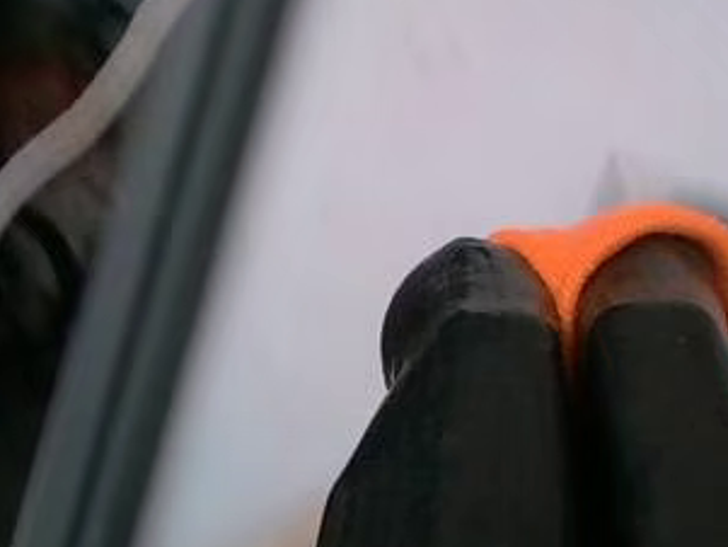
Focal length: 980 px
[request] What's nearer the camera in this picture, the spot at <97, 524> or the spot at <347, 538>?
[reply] the spot at <347, 538>
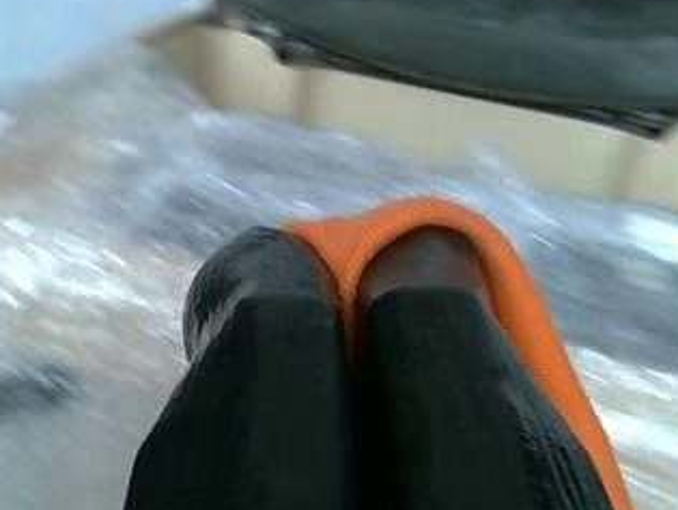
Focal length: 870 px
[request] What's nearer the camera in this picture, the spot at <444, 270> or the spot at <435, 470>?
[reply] the spot at <435, 470>
